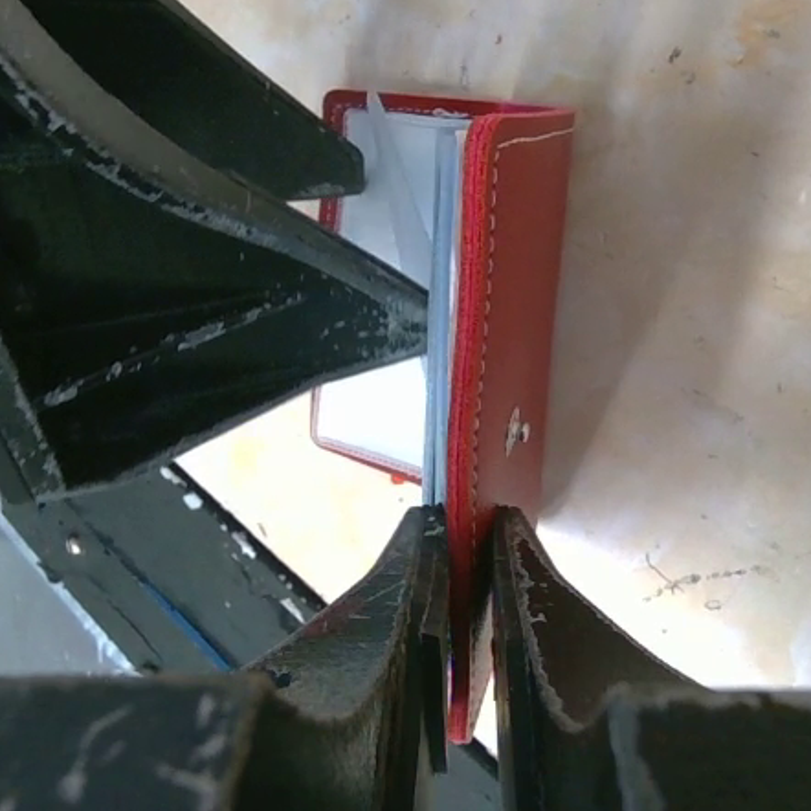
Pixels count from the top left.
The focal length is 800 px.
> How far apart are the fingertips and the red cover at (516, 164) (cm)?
6.5 cm
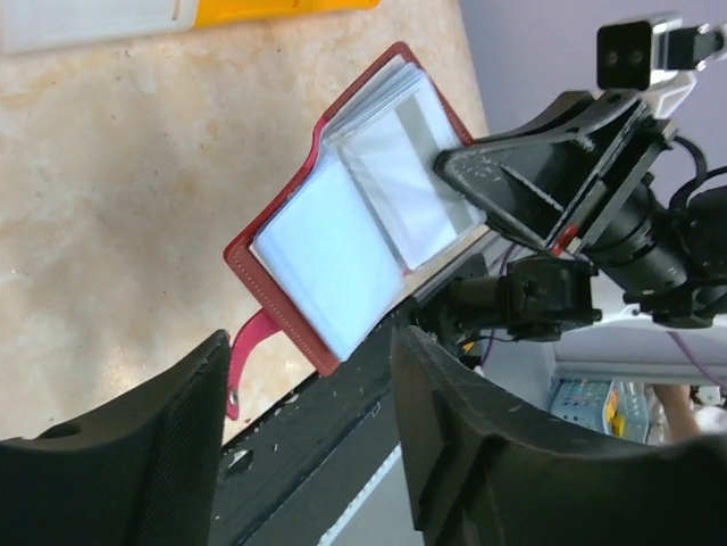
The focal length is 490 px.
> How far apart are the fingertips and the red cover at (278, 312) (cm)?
8.2 cm
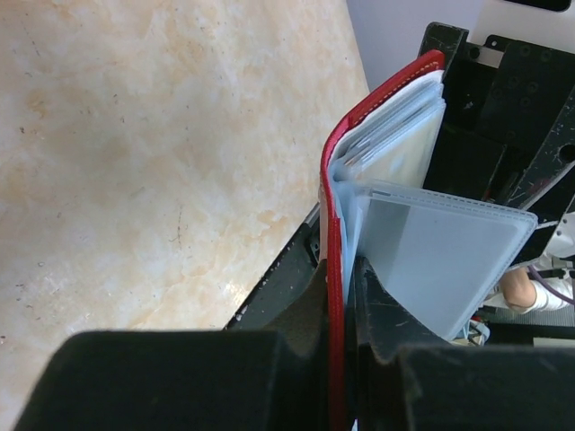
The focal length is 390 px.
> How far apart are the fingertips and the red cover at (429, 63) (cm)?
8.6 cm
